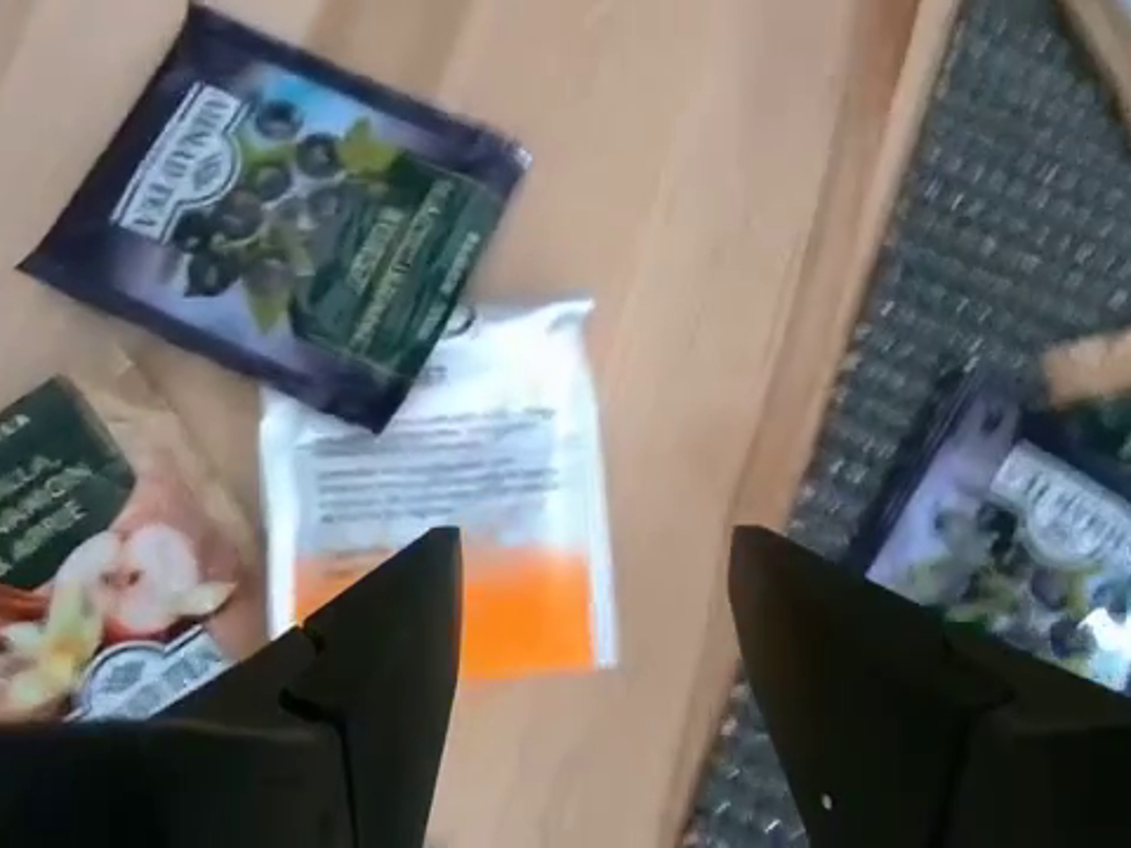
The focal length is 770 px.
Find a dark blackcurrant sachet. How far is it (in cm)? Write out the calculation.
Location: (274, 227)
Endpoints: (116, 138), (459, 295)
Size in pixels = sqrt((459 - 116)**2 + (295 - 138)**2) = 377 px
Physical size ~ 7.3 cm
Distance = focal length * physical size / size in pixels = 770 * 7.3 / 377 = 14.9 cm
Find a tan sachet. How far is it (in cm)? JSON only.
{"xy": [43, 566], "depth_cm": 14.0}
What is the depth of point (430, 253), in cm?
15.0
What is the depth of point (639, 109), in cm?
16.0
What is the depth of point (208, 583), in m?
0.143
